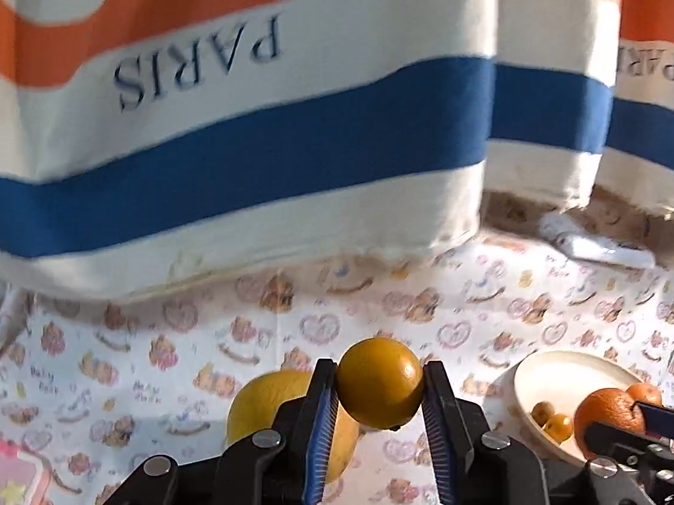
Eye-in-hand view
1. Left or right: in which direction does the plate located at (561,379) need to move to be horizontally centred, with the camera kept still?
Left.
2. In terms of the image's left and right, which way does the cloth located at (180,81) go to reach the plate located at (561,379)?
Right.
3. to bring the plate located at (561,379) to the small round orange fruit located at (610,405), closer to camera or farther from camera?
Closer.
